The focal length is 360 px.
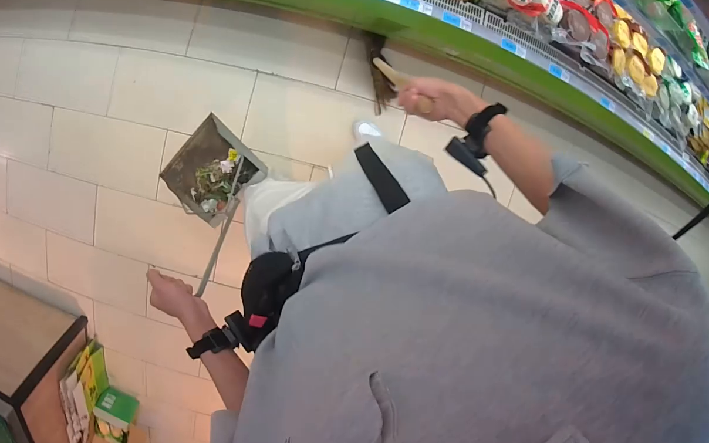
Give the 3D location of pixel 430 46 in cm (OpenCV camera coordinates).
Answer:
(27.6, -59.1, 112.3)

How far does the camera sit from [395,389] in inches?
8.40

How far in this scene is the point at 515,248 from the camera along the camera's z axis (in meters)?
0.244

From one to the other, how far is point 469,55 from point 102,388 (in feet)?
7.761

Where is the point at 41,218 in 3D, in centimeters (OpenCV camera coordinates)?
(-151.4, 1.7, 128.0)

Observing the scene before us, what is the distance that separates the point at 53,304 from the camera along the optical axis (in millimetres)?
1416

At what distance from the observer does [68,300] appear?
56.78 inches

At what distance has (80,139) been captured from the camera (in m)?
1.232

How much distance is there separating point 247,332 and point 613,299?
52.0cm

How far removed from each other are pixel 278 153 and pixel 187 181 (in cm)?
39.9

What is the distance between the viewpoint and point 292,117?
1313 millimetres

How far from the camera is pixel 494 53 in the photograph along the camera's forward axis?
39.72 inches

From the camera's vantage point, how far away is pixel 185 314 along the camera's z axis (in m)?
0.505

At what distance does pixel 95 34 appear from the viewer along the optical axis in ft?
3.644

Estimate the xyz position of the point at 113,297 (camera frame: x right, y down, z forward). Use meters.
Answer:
(-1.167, 0.400, 1.465)

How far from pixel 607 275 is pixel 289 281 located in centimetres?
36.0
